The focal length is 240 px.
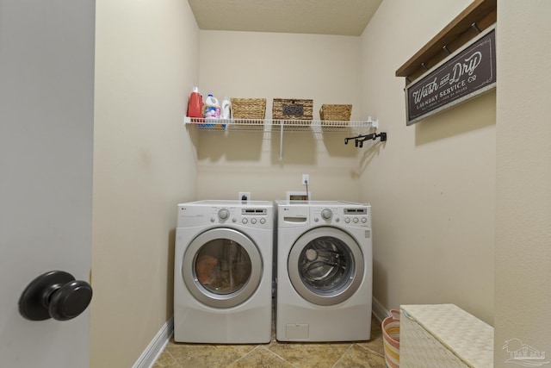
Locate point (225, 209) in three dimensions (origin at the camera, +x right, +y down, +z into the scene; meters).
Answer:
(-0.33, 0.17, 1.60)

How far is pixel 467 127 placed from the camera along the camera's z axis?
1.11m

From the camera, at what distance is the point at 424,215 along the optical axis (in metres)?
1.39

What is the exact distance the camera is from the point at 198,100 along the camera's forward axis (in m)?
2.03

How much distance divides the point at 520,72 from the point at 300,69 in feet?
7.02

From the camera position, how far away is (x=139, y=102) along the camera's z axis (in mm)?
1248

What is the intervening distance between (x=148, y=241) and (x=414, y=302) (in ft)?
5.38

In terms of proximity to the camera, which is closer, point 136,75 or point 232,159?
point 136,75

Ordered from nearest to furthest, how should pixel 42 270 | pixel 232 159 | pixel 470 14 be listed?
pixel 42 270 < pixel 470 14 < pixel 232 159

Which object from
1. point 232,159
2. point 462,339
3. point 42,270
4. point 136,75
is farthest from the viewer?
point 232,159

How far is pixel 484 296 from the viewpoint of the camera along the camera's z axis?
101 cm

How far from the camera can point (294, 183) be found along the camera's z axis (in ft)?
7.86

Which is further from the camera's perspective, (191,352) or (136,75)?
(191,352)

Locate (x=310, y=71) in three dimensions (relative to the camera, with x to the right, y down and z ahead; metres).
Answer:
(0.35, -1.14, 2.42)

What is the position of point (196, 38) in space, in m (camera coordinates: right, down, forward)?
(-0.75, -1.39, 2.28)

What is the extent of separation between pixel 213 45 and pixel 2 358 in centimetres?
264

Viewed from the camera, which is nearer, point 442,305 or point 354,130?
point 442,305

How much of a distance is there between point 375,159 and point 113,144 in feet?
6.09

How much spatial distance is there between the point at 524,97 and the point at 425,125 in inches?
39.0

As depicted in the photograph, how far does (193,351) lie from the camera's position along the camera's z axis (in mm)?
1535

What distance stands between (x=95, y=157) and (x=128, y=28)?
68 cm

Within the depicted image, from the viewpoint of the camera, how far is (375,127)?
6.61 feet

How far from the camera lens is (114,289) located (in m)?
1.07
